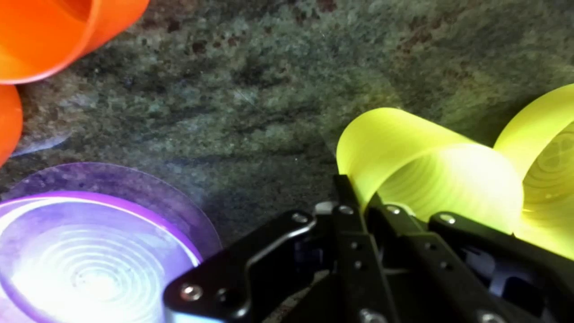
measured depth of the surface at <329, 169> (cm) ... 22.9
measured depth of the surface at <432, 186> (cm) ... 19.7
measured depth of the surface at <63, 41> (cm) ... 15.0
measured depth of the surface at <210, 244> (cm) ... 25.2
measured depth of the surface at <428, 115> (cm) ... 21.5
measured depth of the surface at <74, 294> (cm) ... 26.5
